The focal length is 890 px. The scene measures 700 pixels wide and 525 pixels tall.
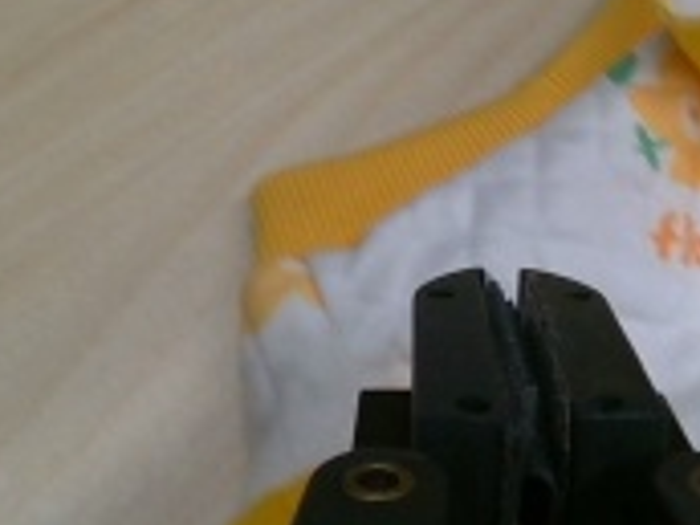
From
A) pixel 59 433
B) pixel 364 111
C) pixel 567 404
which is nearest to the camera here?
pixel 567 404

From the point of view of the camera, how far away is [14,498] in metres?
0.149

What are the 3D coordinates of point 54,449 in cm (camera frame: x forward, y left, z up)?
(15.3, 4.9, -3.2)

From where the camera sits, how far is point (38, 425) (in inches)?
6.08

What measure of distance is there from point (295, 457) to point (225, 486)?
0.015 meters

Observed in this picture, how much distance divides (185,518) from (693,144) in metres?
0.109

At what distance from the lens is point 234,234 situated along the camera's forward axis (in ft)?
0.567

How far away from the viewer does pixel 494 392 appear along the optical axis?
0.255 ft

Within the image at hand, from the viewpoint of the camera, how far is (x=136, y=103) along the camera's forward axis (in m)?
0.187

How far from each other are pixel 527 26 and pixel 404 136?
0.044 meters

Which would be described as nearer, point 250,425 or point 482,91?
point 250,425

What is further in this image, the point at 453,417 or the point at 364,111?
the point at 364,111

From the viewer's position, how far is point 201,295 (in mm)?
167

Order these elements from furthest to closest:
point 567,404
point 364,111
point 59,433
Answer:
point 364,111, point 59,433, point 567,404

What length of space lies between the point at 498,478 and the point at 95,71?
0.476ft

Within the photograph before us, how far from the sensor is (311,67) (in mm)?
192

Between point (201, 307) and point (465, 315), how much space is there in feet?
0.277

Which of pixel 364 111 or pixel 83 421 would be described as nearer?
pixel 83 421

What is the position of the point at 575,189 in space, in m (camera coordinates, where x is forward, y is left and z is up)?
(0.163, -0.042, 0.014)

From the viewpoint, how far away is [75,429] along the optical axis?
154mm

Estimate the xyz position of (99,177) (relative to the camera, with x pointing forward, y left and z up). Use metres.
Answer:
(0.178, 0.048, 0.016)

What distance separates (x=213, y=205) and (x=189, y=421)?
0.144ft

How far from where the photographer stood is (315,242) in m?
0.166
